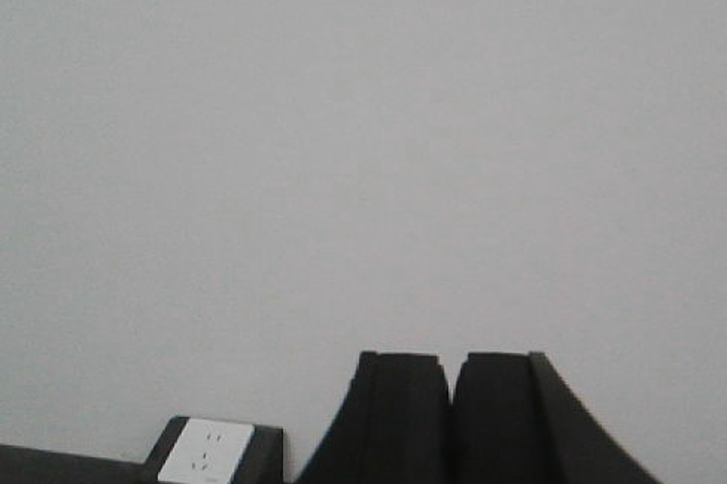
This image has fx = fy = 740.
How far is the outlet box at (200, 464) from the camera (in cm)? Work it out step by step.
True size ≈ 15.7 cm
Edge pixels: (148, 458), (282, 474)
Size in pixels = √((282 - 148)² + (474 - 458)²) = 135 px
Distance from the camera = focal length × true size / size in pixels = 740 × 15.7 / 135 = 86.1 cm
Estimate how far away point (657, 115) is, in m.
0.763
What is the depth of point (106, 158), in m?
0.890
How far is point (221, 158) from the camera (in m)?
0.866
